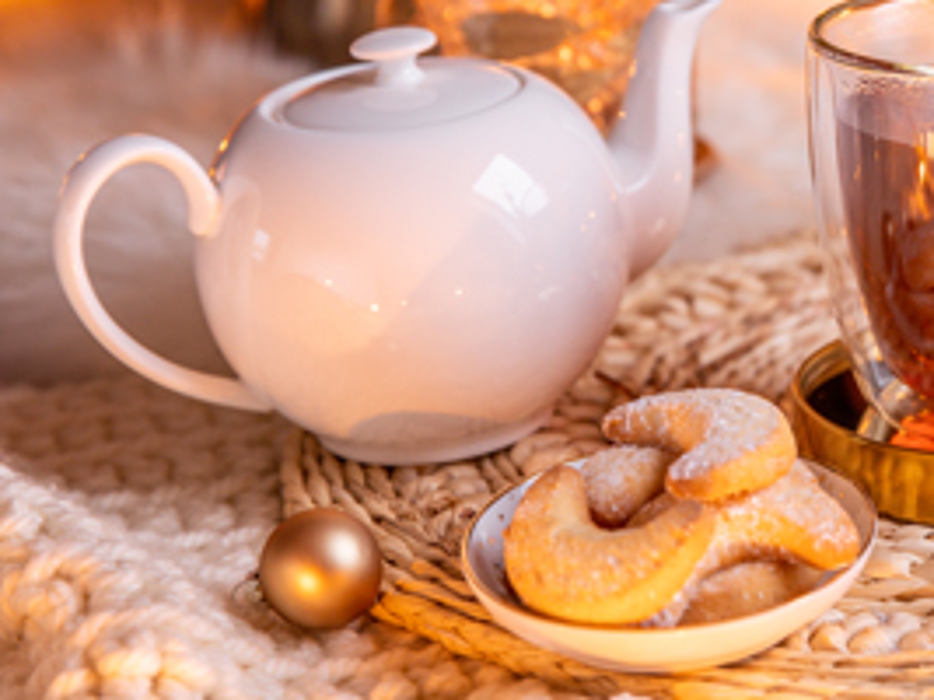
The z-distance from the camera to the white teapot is 26.7 inches.
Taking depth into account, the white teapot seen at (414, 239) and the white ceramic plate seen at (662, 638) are 5.7 inches apart.
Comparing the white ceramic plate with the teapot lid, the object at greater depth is the teapot lid.
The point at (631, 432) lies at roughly 25.9 inches from the camera.
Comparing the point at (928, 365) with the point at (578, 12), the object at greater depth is the point at (578, 12).
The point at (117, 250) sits 33.5 inches from the camera.
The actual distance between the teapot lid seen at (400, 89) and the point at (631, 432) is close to 5.0 inches.
